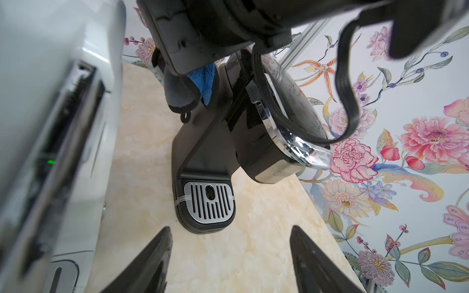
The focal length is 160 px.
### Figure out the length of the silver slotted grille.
10.7 cm.

